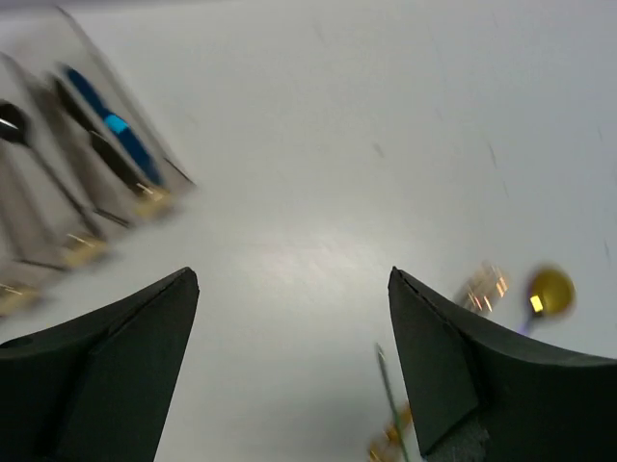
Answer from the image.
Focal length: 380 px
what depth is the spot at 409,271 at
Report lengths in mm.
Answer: 362 mm
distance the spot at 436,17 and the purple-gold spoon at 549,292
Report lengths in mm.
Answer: 323 mm
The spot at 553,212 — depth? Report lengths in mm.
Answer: 362 mm
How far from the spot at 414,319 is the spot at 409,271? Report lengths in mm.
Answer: 256 mm
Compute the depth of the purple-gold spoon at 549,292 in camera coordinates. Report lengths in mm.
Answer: 344 mm
